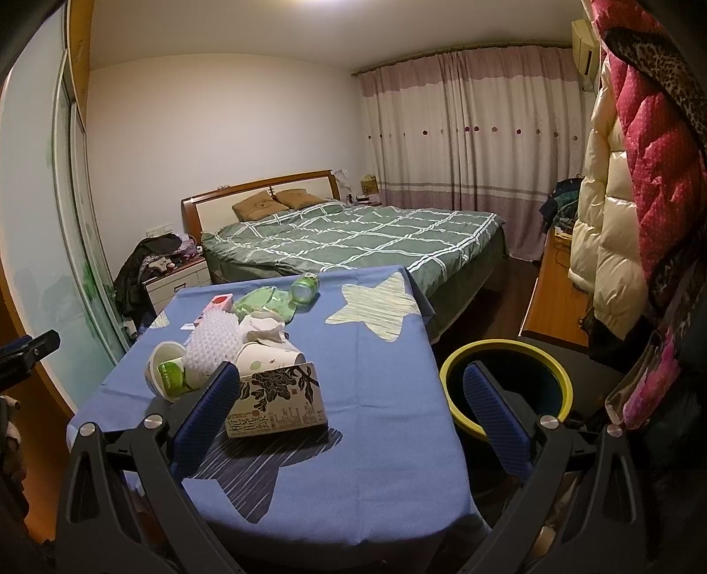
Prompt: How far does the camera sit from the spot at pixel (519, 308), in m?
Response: roughly 1.81 meters

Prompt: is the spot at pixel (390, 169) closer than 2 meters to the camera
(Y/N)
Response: N

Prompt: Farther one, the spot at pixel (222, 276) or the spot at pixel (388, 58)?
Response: the spot at pixel (388, 58)

